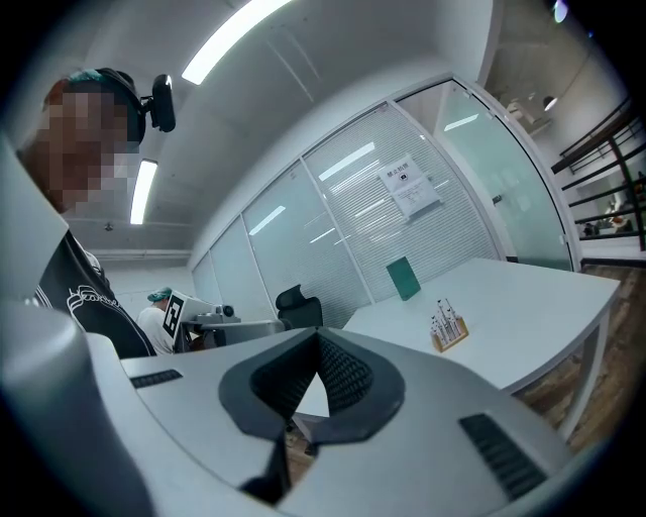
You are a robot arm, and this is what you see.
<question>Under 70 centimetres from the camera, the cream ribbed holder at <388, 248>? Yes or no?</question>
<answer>cream ribbed holder not found</answer>
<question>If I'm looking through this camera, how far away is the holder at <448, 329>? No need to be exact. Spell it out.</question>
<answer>thirty-four centimetres</answer>
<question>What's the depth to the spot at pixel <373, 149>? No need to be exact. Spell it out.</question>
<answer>one hundred nineteen centimetres</answer>
